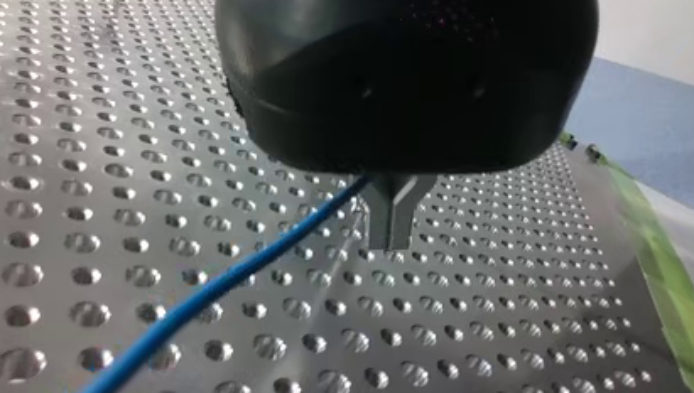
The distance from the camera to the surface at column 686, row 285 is 12.8 in.
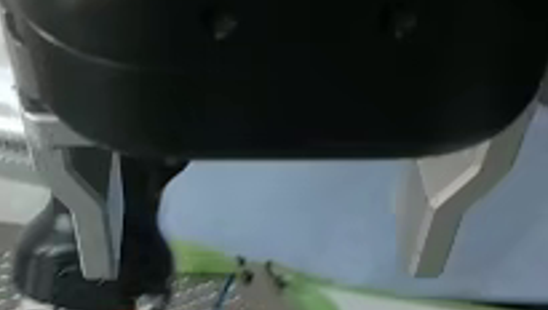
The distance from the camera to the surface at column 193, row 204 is 32.6 in.
